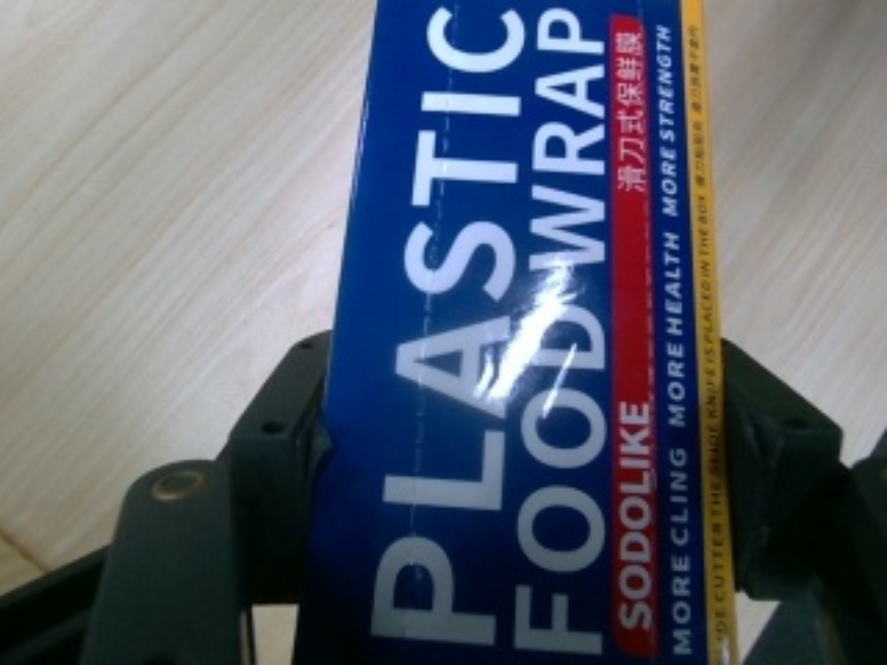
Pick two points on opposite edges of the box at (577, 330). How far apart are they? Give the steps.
Actual size ≈ 5.5 cm
Opposite edges: (336, 332), (716, 329)
Size in the image = √((716 − 336)² + (332 − 329)²) = 380 px
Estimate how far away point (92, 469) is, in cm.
24.7
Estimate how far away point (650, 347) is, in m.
0.086
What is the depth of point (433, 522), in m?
0.079
